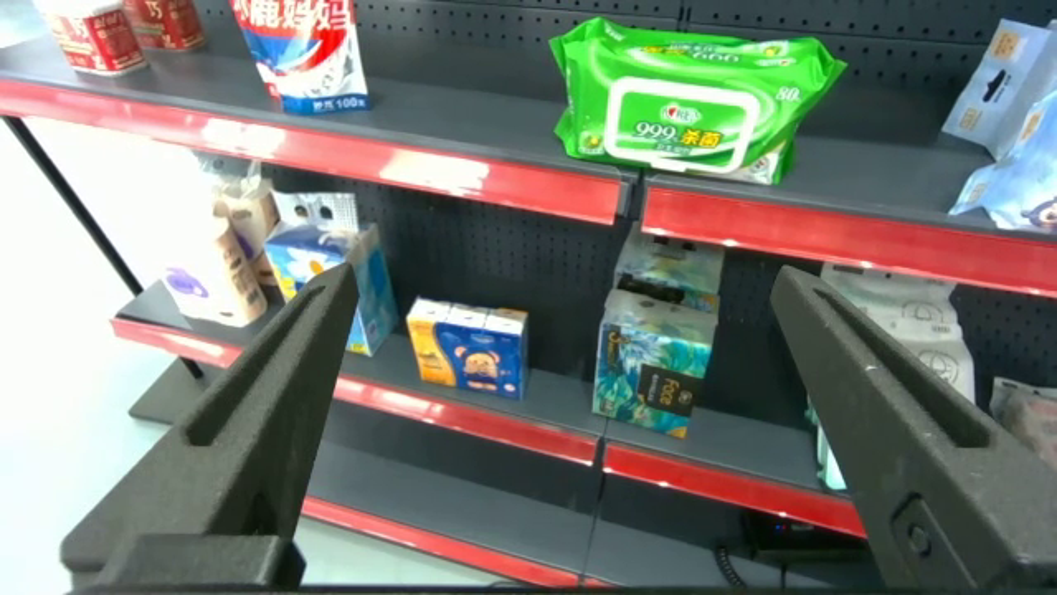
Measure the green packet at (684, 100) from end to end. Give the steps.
Real span ≈ 18.8 cm
Endpoints: (567, 90), (806, 112)
Span in pixels = √((806 - 567)² + (112 - 90)²) = 240 px
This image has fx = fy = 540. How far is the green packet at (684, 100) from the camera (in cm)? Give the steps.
Depth = focal length × real span / span in pixels = 540 × 18.8 / 240 = 42.3 cm
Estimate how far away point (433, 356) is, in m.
0.740
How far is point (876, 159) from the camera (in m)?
0.503
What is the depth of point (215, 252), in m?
0.779
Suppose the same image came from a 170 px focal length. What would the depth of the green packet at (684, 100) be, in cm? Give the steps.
Depth = focal length × real span / span in pixels = 170 × 18.8 / 240 = 13.3 cm
